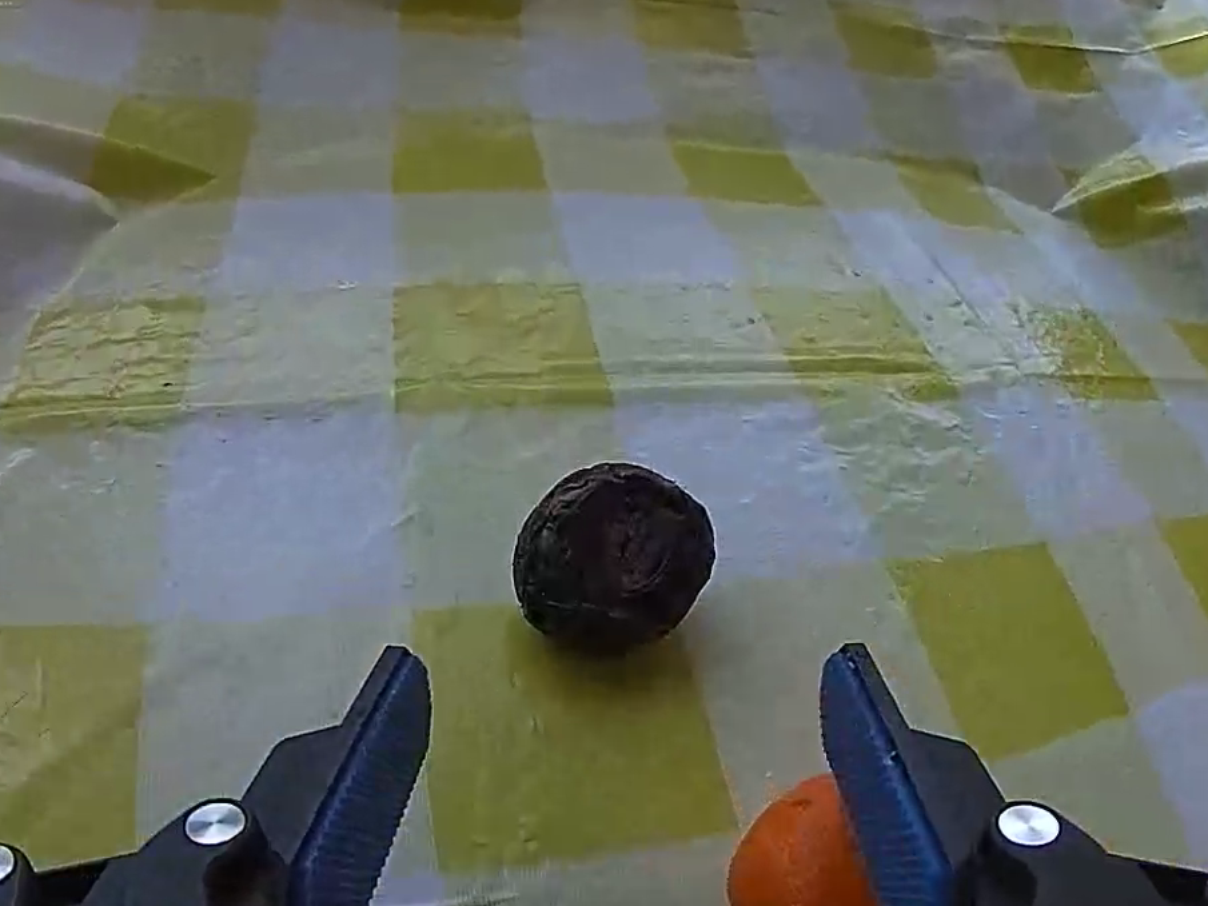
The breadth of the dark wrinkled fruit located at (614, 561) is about 3.6 cm.
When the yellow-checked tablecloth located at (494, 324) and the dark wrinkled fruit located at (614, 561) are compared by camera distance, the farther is the yellow-checked tablecloth.
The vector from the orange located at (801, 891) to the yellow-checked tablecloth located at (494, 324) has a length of 17.0 cm.
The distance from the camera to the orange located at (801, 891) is 11.2 cm.
